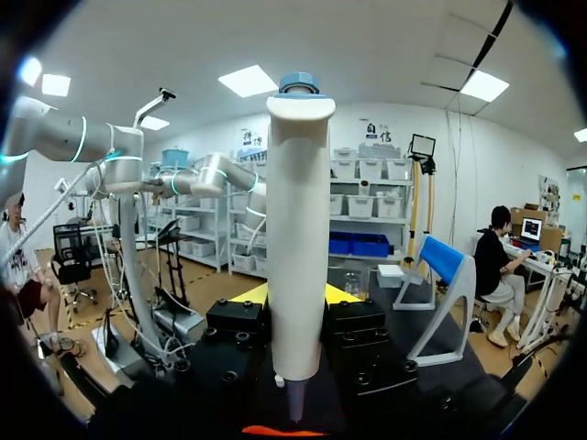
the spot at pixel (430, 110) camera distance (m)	2.09
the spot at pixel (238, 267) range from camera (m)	2.58
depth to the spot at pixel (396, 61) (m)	1.37
